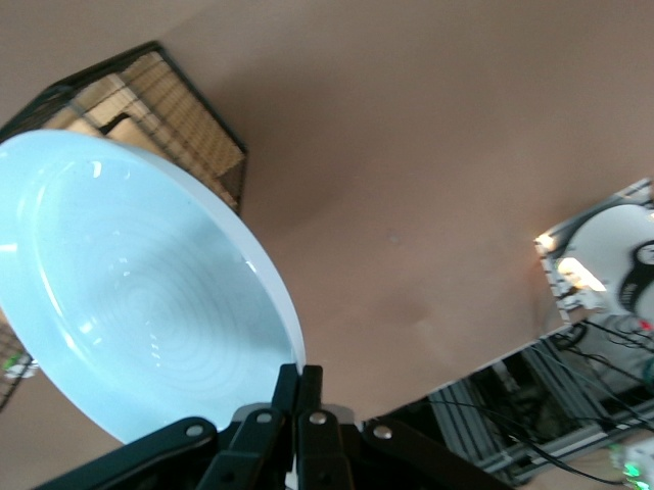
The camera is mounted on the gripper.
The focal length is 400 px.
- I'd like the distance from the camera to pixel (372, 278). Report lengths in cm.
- Looks like 66 centimetres.
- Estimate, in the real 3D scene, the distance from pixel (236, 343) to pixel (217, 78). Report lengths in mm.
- About 383 millimetres apart.
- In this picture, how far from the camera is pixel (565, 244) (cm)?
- The depth is 67 centimetres.
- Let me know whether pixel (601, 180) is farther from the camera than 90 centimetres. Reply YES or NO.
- NO
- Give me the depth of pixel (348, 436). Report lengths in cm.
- Roughly 12 centimetres.
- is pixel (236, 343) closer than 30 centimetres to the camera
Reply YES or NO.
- YES
